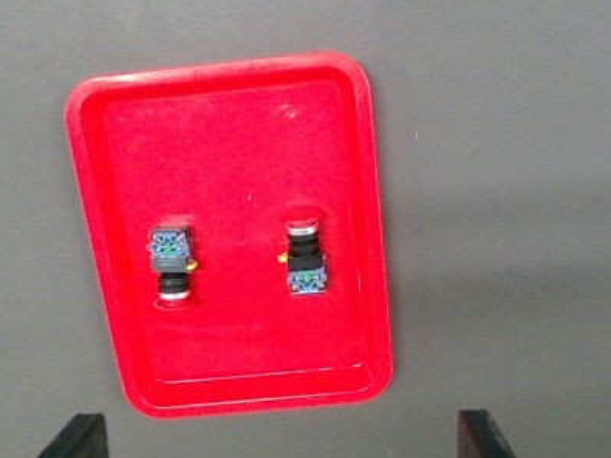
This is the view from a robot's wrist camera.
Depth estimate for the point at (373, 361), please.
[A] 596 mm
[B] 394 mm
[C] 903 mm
[A]

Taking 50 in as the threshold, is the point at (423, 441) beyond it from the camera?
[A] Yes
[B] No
[B]

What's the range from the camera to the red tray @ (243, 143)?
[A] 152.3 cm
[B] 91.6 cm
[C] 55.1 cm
[C]

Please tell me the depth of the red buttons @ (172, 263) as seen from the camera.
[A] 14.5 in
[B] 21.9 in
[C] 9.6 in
[B]

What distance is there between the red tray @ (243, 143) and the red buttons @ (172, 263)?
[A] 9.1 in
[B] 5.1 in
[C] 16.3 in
[B]

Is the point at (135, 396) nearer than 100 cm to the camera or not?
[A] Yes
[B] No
[A]

